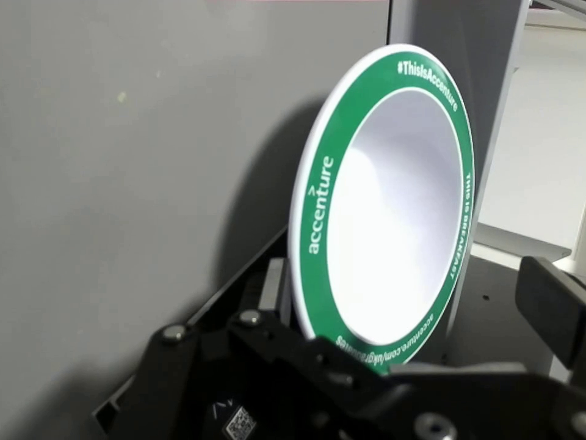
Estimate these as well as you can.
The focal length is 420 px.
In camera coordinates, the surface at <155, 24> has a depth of 127 millimeters.
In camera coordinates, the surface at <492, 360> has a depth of 363 millimeters.
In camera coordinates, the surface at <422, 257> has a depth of 254 millimeters.
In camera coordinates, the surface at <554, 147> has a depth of 471 millimeters.
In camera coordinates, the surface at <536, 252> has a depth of 313 millimeters.
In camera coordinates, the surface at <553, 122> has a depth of 541 millimeters.
